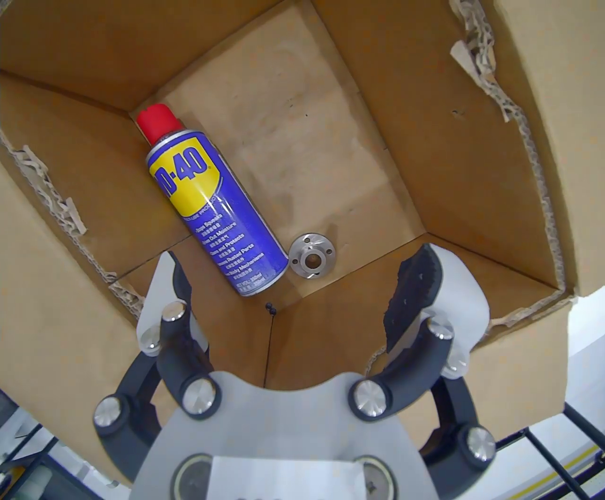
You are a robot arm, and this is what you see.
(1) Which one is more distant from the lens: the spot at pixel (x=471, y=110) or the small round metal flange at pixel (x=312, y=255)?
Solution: The small round metal flange at pixel (x=312, y=255), it's more distant.
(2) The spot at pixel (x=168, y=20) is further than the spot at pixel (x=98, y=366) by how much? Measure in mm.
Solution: Just about 23 mm.
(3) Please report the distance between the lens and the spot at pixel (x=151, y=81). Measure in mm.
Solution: Looks like 203 mm.
